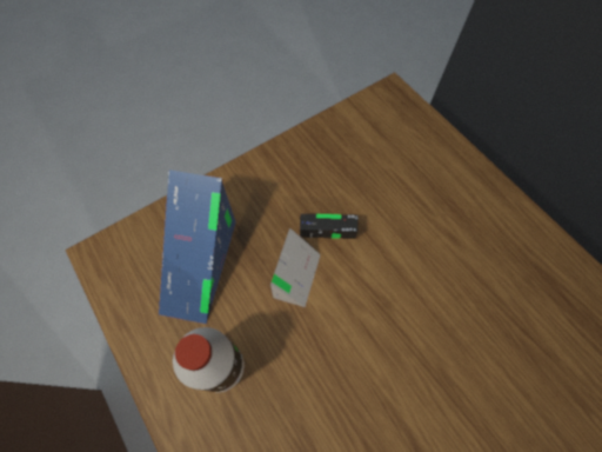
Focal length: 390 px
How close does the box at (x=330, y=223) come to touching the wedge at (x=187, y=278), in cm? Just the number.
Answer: 8.9
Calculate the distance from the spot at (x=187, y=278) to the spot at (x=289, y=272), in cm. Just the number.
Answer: 12.4
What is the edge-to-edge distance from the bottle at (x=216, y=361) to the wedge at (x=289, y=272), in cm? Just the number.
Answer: 7.4
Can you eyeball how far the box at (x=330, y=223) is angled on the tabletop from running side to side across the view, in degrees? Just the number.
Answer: 2
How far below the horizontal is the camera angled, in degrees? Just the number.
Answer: 65
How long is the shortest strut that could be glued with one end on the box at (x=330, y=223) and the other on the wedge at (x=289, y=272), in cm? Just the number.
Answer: 1.6
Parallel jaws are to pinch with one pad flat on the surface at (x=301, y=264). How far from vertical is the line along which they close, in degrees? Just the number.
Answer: 55
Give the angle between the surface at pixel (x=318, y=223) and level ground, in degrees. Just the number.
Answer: 2
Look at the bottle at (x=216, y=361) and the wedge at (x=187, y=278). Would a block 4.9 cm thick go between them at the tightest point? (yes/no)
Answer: no
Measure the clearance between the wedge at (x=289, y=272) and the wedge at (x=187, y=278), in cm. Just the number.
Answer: 7.4
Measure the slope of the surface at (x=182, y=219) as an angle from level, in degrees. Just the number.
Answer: 38
